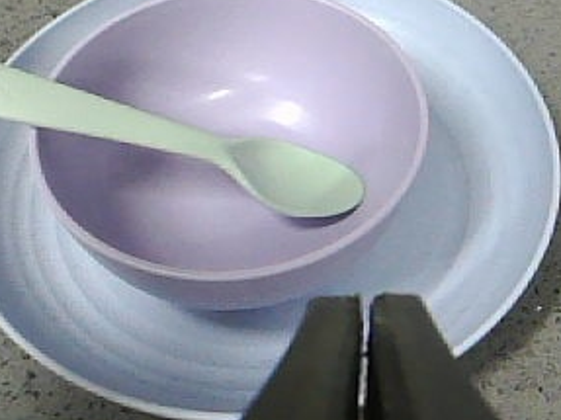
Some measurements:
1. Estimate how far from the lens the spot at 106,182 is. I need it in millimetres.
about 368 millimetres
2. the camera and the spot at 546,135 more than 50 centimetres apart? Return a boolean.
false
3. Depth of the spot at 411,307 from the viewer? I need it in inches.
about 4.5 inches
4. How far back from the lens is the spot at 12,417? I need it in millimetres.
about 344 millimetres
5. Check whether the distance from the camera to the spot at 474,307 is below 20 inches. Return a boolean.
true
